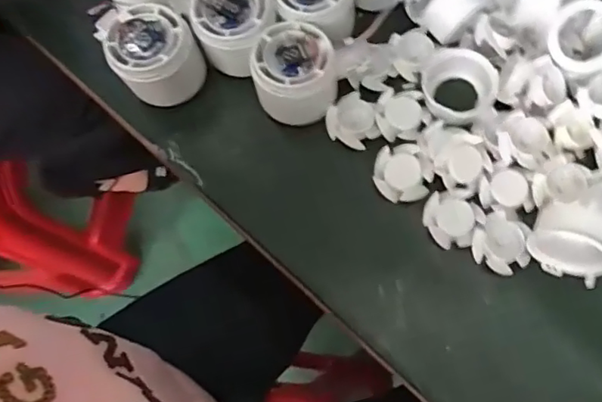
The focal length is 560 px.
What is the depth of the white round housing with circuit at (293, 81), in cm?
40.0
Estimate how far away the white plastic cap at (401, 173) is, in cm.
39.7
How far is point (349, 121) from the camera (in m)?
0.405
